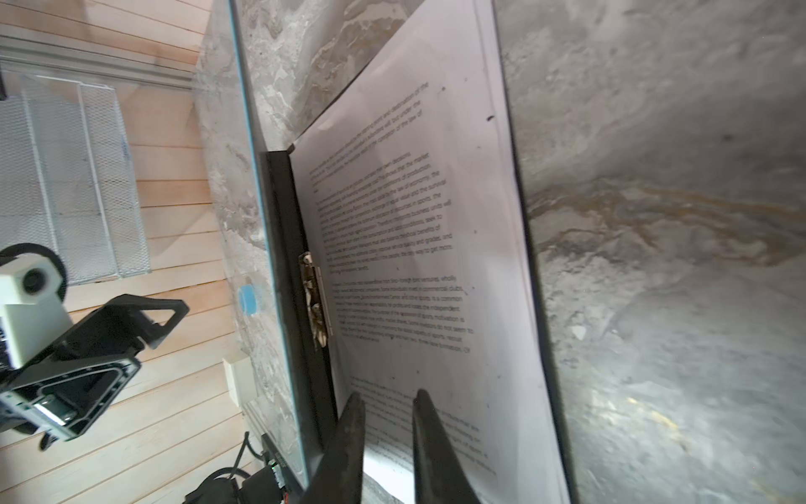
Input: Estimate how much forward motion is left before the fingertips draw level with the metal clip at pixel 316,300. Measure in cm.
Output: roughly 16.9 centimetres
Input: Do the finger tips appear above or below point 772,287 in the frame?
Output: below
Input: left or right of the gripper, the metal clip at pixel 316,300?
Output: left
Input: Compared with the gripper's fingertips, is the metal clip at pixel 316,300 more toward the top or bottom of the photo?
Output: top
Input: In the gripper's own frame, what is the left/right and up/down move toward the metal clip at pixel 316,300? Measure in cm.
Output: 6.6 centimetres to the left; 8.5 centimetres down
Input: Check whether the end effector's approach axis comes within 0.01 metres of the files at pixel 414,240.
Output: no
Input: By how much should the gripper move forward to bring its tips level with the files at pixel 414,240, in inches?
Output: roughly 4.0 inches
